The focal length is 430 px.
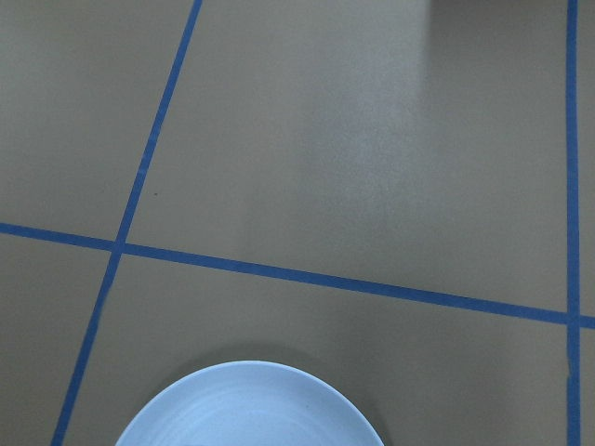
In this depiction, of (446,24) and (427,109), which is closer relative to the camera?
(427,109)

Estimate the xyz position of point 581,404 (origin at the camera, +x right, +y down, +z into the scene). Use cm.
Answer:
(22.1, 14.3, 33.4)

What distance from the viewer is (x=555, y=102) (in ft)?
1.356

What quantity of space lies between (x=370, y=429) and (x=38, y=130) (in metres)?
0.432

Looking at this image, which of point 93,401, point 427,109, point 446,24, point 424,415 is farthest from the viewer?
point 446,24

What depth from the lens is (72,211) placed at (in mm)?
419

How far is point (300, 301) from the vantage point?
37.6 cm

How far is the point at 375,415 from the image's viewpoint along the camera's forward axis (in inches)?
13.56

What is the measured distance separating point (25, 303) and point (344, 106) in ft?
1.164

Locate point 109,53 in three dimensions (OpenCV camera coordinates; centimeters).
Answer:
(-20.9, -18.6, 47.4)

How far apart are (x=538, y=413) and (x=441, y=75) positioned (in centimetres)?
31.5

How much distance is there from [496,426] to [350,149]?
0.266 meters

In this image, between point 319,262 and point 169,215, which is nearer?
point 319,262

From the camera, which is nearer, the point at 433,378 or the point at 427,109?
the point at 433,378

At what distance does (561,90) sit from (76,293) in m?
0.499

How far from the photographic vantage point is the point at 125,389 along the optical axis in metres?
0.364

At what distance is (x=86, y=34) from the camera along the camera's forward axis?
0.485 metres

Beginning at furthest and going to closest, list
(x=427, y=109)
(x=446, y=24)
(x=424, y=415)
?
(x=446, y=24) > (x=427, y=109) > (x=424, y=415)

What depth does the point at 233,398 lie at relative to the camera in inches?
13.60

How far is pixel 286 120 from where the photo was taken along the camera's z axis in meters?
0.431

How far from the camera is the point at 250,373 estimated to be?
0.339m

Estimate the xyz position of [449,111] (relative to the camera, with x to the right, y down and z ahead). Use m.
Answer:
(0.147, -0.107, 0.419)

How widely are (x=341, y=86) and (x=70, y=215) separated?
11.71 inches
